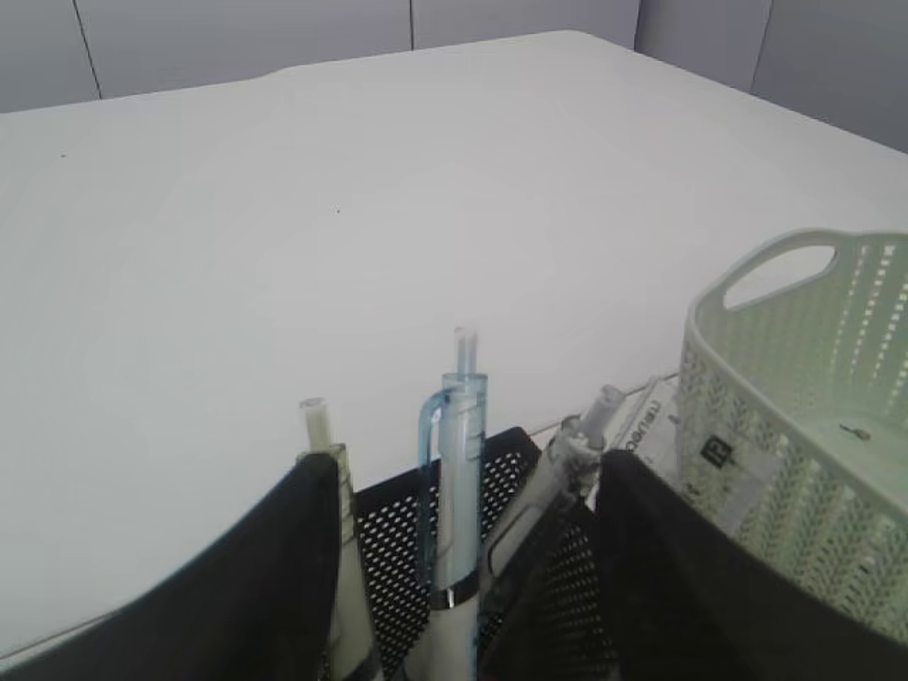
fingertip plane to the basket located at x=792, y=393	189mm
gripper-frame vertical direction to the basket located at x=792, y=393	down
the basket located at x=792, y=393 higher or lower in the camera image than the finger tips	higher
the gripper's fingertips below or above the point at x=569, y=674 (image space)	above
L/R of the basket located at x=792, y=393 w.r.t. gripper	right
